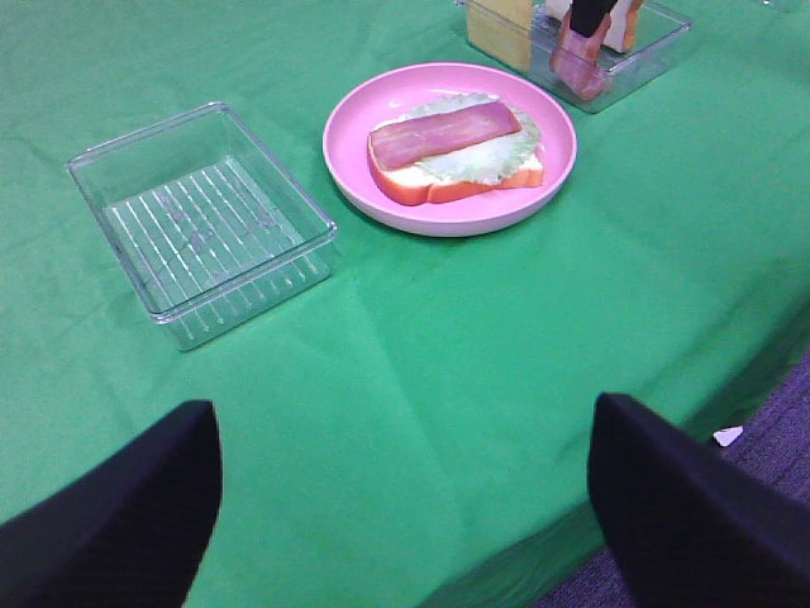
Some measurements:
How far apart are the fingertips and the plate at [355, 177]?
16.6 inches
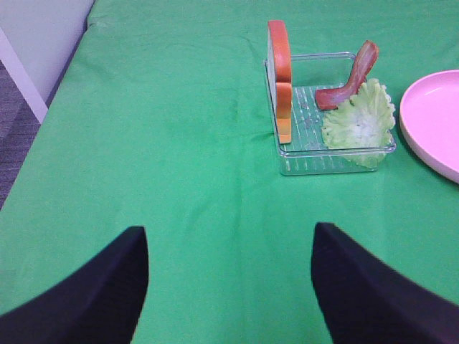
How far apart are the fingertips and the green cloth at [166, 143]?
14.9 inches
